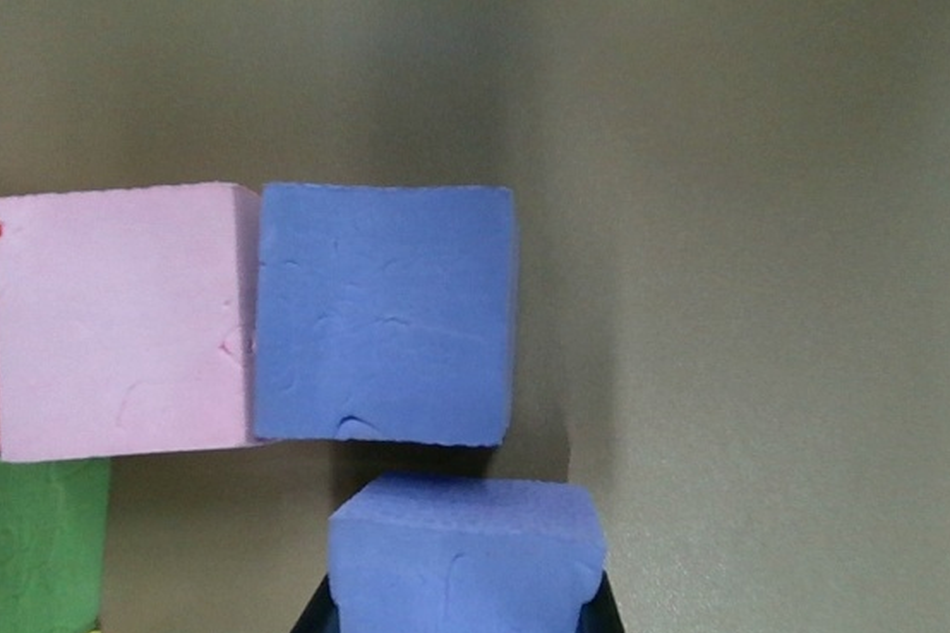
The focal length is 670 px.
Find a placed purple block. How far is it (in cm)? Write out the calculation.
Location: (462, 578)
Opposite edges: (342, 620), (577, 620)
Span in the image = 577 - 342 = 235 px
Physical span: about 4.8 cm
Distance = focal length * physical span / span in the image = 670 * 4.8 / 235 = 13.7 cm
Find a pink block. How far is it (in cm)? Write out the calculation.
Location: (122, 285)
Opposite edges: (125, 191), (133, 452)
Span in the image = sqrt((133 - 125)^2 + (452 - 191)^2) = 261 px
Physical span: about 6.2 cm
Distance = focal length * physical span / span in the image = 670 * 6.2 / 261 = 15.9 cm
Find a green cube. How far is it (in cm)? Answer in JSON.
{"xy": [31, 518], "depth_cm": 17.8}
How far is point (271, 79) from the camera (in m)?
0.22
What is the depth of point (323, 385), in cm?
15.4
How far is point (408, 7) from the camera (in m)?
0.22
